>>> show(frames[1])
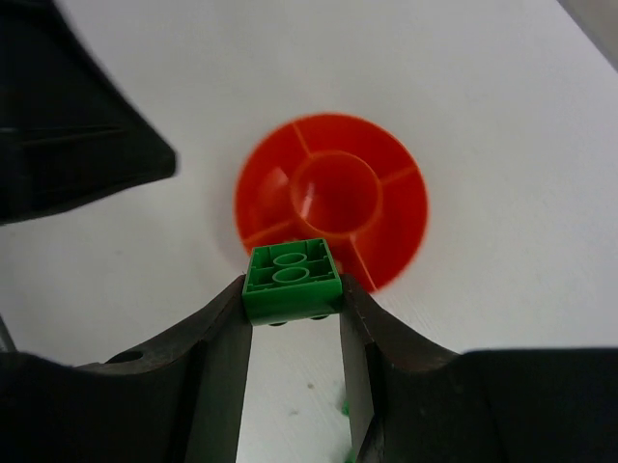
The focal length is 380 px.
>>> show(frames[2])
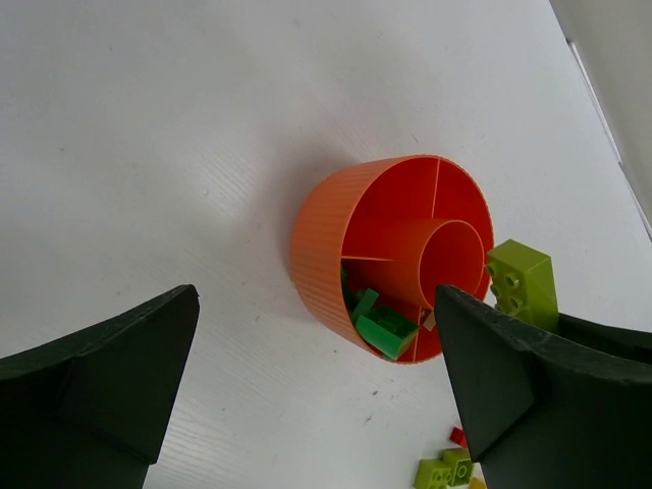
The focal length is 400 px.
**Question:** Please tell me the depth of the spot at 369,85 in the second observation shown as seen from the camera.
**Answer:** 35.4 cm, roughly.

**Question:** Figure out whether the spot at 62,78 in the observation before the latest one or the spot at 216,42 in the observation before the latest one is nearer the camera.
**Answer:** Looks like the spot at 62,78 in the observation before the latest one.

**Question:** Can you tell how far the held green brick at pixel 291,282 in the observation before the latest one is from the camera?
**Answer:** About 12.9 cm from the camera.

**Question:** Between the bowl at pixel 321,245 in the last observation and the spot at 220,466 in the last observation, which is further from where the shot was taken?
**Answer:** The spot at 220,466 in the last observation is farther.

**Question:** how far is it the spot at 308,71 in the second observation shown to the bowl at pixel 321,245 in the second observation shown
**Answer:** Looks like 15.3 cm.

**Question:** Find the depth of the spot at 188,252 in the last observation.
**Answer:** The depth is 28.8 cm.

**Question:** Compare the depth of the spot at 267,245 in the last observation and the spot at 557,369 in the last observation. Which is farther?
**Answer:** It would be the spot at 267,245 in the last observation.

